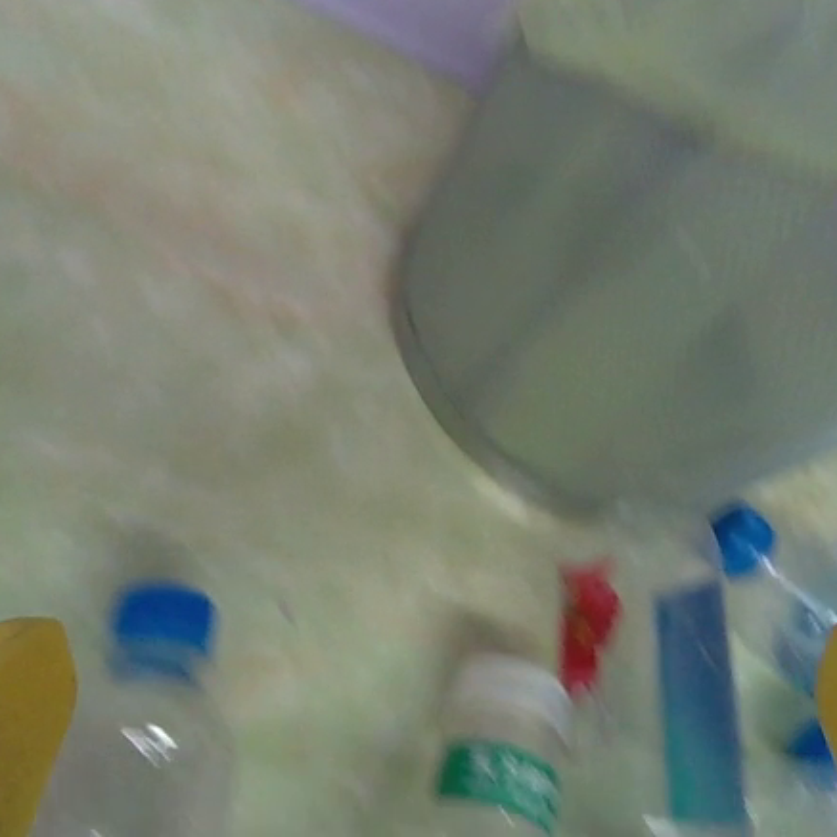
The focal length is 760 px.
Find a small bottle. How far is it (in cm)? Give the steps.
Position in the image: (508, 707)
Edge pixels: (447, 743), (564, 756)
Apparent span = √((564 − 447)² + (756 − 743)²) = 118 px
Real span ≈ 3.8 cm
Depth = focal length × real span ÷ apparent span = 760 × 3.8 ÷ 118 = 24.5 cm
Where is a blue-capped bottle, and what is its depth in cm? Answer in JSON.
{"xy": [142, 769], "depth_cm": 23.0}
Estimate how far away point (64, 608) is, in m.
0.243
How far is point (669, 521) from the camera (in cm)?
30.2
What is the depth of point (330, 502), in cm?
29.9
